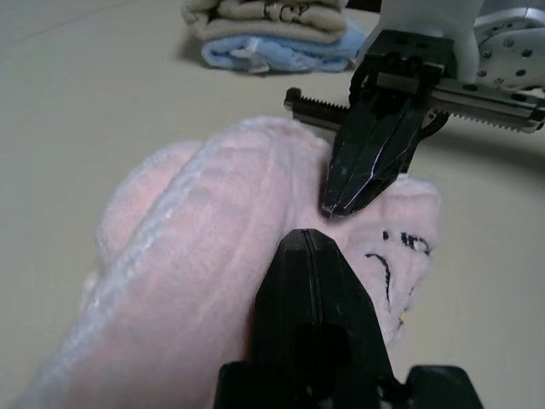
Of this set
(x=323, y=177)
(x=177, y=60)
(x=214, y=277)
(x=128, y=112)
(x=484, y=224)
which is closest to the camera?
(x=214, y=277)

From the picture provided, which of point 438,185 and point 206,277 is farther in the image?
point 438,185

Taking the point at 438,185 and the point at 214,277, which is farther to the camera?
the point at 438,185

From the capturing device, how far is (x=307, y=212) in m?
0.135

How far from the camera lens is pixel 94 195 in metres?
0.208

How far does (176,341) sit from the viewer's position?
0.081 metres

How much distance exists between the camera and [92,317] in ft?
0.266

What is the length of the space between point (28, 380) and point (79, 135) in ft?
0.587

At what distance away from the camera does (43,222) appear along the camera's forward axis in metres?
0.189

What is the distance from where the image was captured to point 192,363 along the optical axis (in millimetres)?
81

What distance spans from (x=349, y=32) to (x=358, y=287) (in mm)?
347

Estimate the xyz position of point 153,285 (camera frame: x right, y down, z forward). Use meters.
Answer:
(-0.029, 0.019, 0.084)

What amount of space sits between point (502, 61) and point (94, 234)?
0.894 ft

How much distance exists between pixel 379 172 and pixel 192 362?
10.7cm

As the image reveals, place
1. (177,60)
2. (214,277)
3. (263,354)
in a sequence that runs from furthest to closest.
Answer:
1. (177,60)
2. (214,277)
3. (263,354)

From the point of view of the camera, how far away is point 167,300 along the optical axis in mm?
83

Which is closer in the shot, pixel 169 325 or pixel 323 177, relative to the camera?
pixel 169 325

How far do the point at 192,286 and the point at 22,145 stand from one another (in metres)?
0.228

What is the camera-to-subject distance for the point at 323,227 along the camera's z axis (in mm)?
137

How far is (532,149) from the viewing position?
0.298 m

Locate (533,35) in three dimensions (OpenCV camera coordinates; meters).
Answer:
(0.159, -0.105, 0.202)

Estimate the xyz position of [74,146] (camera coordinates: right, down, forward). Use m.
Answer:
(-0.143, -0.045, 0.243)

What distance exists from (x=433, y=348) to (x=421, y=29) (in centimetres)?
17.0
